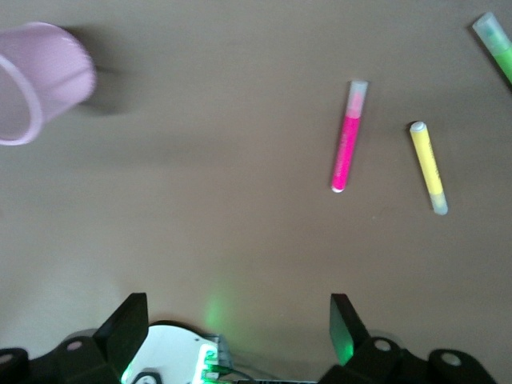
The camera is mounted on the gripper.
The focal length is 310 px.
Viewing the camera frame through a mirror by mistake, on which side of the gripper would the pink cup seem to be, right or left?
Right
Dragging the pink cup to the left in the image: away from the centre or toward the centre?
Away from the centre
